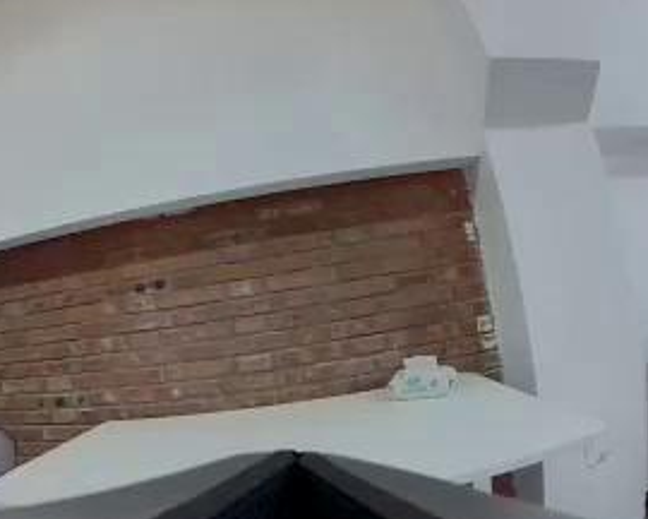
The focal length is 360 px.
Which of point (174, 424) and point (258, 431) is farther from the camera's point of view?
point (174, 424)

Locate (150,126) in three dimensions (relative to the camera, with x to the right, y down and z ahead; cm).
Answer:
(-51.2, -40.3, 98.2)

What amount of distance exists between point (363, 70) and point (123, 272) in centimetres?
99.0

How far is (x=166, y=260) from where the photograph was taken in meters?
1.101

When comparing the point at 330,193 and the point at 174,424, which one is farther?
the point at 330,193

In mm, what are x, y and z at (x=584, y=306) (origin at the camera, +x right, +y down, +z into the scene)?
(742, 125, 914)

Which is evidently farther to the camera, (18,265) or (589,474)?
(18,265)

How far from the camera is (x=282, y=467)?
0.311 feet

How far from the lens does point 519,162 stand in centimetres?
98.1

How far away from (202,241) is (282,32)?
27.75 inches

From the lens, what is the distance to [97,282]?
1083 millimetres

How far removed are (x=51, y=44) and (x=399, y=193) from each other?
4.358ft

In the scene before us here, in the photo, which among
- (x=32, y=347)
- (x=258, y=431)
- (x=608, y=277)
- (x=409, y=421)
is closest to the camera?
(x=409, y=421)

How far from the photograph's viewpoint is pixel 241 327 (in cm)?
107.7

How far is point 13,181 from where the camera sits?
94.9 centimetres

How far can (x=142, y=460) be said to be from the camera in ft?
2.177

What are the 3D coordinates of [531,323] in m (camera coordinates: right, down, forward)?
(0.568, 0.168, 0.914)

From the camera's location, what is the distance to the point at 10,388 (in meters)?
1.013

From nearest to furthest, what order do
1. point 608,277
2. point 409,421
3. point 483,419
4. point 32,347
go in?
point 483,419
point 409,421
point 608,277
point 32,347

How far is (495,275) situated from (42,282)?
1.528 meters

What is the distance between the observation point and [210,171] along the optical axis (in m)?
0.981

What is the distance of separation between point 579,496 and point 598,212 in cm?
83.1

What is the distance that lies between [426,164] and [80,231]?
3.806 ft
